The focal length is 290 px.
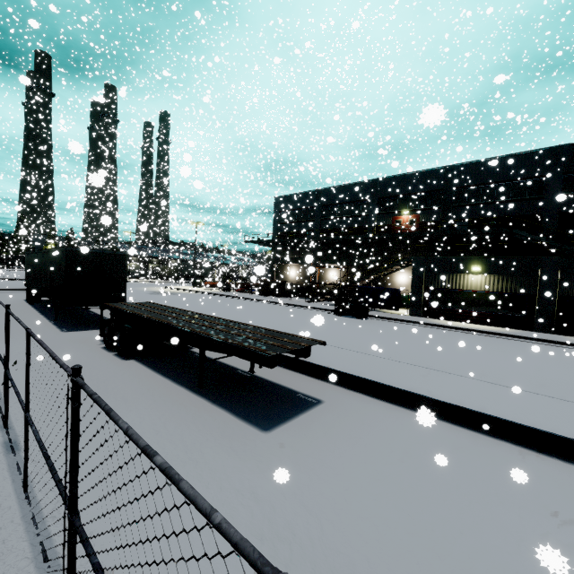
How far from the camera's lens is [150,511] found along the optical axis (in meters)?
3.47

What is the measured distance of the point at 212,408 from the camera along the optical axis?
6.82 metres

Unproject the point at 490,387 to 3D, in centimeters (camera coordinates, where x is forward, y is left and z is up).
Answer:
(795, -562, -279)

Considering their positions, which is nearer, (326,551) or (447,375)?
(326,551)

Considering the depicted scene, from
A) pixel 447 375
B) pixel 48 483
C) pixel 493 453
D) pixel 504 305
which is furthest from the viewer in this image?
pixel 504 305

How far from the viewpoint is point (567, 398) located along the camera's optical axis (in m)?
7.40

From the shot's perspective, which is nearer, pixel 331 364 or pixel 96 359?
pixel 331 364

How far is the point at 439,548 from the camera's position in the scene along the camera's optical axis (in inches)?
140

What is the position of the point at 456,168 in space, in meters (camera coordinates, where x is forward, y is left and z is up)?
(29.12, -17.16, 12.06)

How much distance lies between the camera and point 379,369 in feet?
29.5

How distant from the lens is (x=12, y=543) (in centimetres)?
285

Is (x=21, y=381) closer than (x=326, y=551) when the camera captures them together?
No

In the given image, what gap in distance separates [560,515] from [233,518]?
470 cm

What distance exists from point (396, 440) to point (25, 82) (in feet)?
33.6

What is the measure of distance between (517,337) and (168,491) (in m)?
20.2

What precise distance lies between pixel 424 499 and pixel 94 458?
504 cm

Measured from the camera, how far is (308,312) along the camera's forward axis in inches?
959

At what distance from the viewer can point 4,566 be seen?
2.64 m

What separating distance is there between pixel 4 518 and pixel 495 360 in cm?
1482

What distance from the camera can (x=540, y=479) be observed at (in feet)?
16.2

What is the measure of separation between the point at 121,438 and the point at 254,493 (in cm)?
260

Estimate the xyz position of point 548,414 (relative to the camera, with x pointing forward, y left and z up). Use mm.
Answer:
(6434, -5861, -2865)

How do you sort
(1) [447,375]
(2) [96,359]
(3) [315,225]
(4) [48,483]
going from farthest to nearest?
(3) [315,225], (2) [96,359], (1) [447,375], (4) [48,483]
